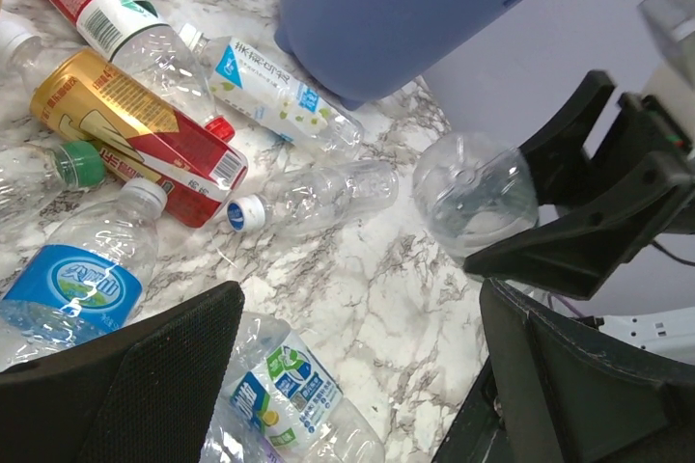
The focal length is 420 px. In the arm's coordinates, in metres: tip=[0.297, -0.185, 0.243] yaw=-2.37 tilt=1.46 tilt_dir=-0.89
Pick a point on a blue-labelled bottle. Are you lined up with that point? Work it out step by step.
Blue-labelled bottle: at (68, 303)
Spot straight below the gripper: (148, 390)
Error right in the picture ≈ -0.069 m
Error up in the picture ≈ 0.028 m
Picture right, in the arm's axes = (cos(yaw), sin(yaw)) = (cos(-2.37), sin(-2.37)) = (-0.717, -0.697)
Picture up, in the arm's axes = (-sin(yaw), cos(yaw)) = (0.697, -0.717)
Move = error right * picture right + error up * picture up = -0.069 * (-0.717, -0.697) + 0.028 * (0.697, -0.717) = (0.069, 0.028) m
Goal = tip + move = (0.297, -0.185) + (0.069, 0.028) = (0.366, -0.157) m
Length of the move = sqrt(0.069^2 + 0.028^2) = 0.074 m
Lined up (within 0.02 m)? 0.074 >= 0.02, so no
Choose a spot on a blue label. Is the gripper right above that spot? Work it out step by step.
Blue label: at (227, 69)
Spot straight below the gripper: (148, 390)
Error right in the picture ≈ -0.022 m, ignoring height (the point only appears right of the landing spot because of the viewpoint)
Error up in the picture ≈ 0.283 m
Picture right, in the arm's axes = (cos(yaw), sin(yaw)) = (cos(-2.37), sin(-2.37)) = (-0.717, -0.697)
Picture up, in the arm's axes = (-sin(yaw), cos(yaw)) = (0.697, -0.717)
Move = error right * picture right + error up * picture up = -0.022 * (-0.717, -0.697) + 0.283 * (0.697, -0.717) = (0.213, -0.188) m
Goal = tip + move = (0.297, -0.185) + (0.213, -0.188) = (0.510, -0.373) m
Length of the move = sqrt(0.213^2 + (-0.188)^2) = 0.284 m
Lined up (within 0.02 m)? 0.284 >= 0.02, so no
